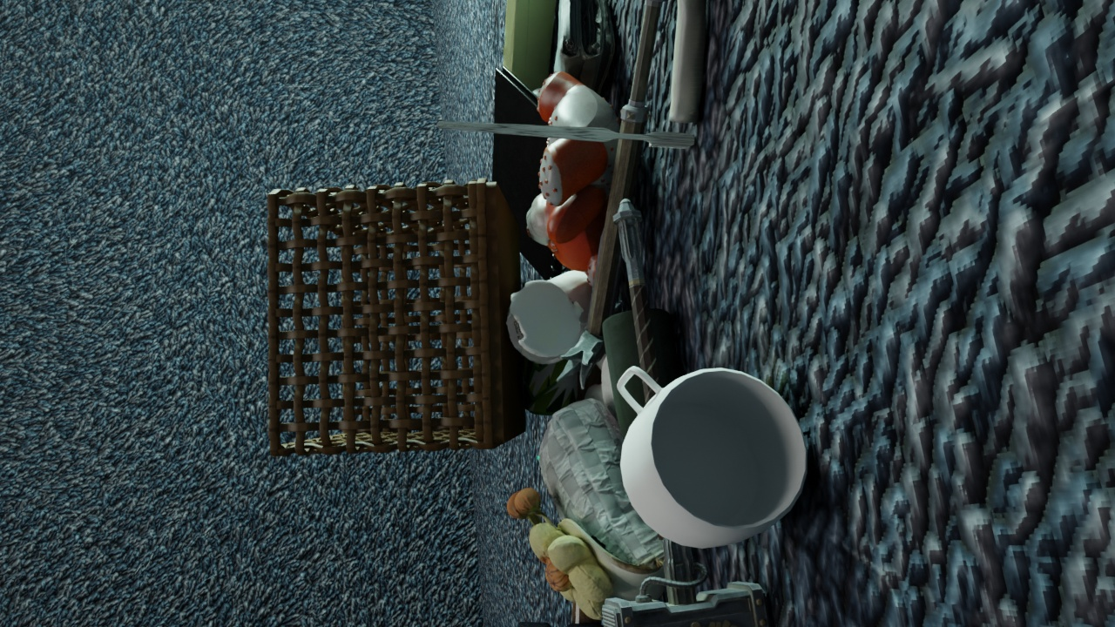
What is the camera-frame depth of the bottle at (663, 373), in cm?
61.9
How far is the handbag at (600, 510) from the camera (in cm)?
68.6
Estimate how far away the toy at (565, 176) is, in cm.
72.8
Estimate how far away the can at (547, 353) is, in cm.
88.3
